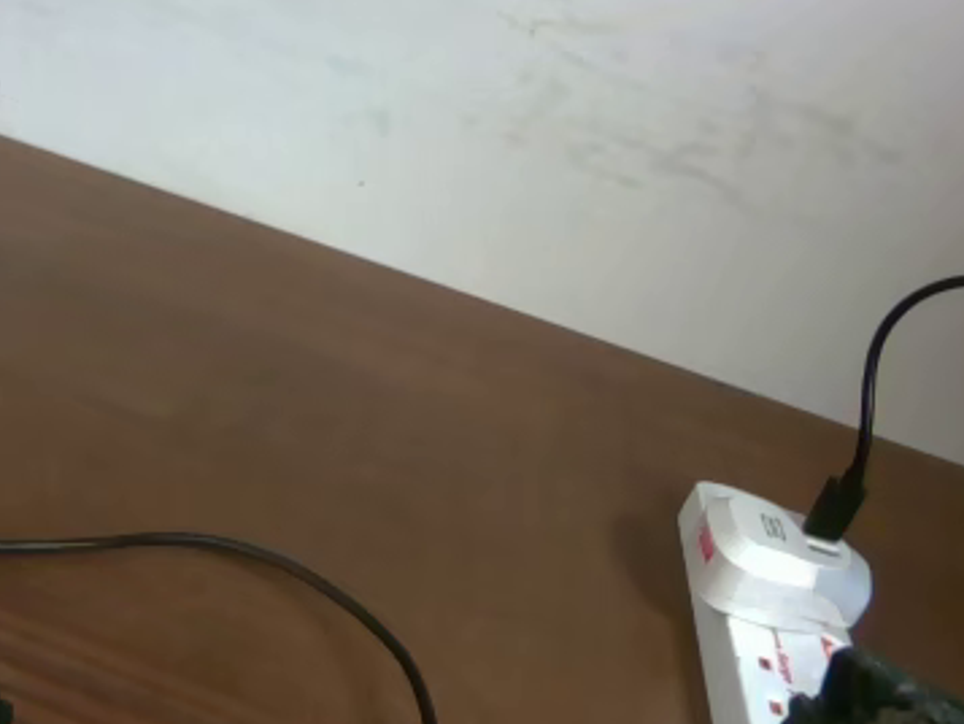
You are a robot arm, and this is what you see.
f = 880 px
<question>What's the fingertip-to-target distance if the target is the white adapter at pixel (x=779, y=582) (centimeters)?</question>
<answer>30.2</answer>
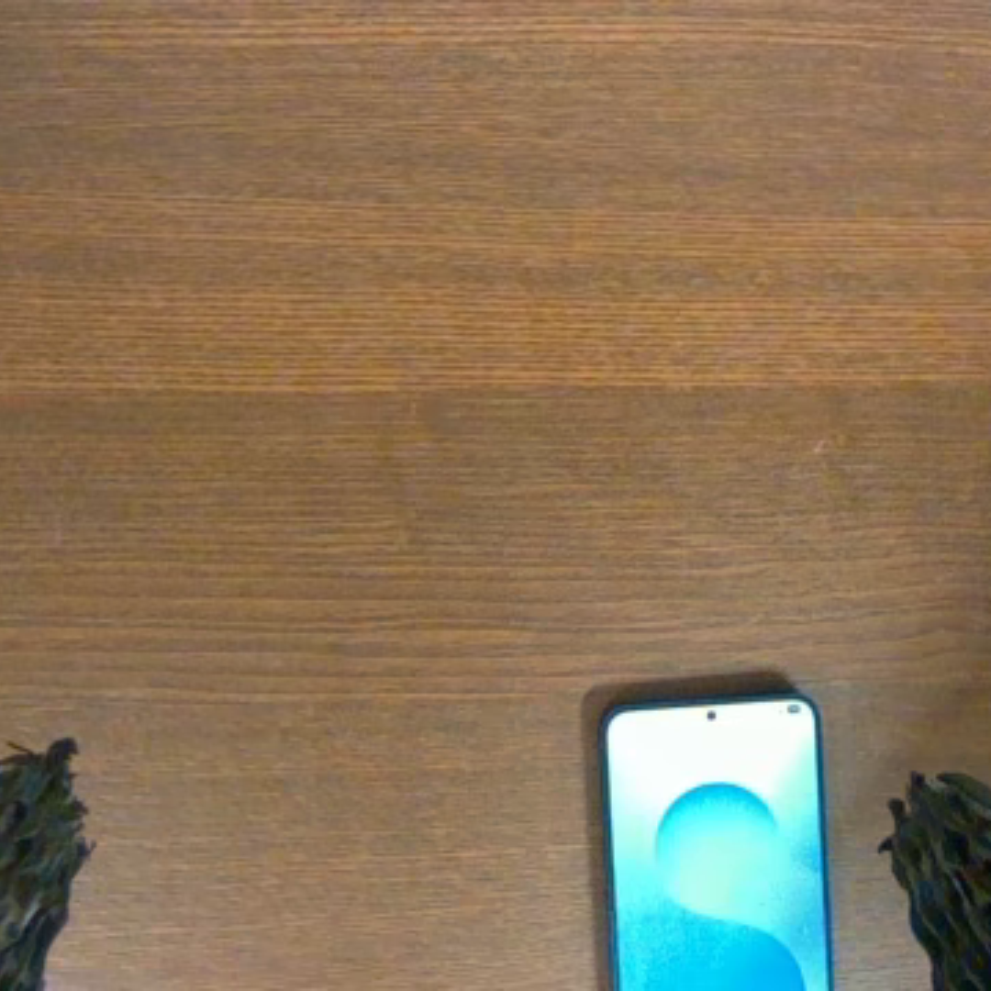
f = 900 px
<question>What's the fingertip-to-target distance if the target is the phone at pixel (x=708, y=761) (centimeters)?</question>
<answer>22.3</answer>
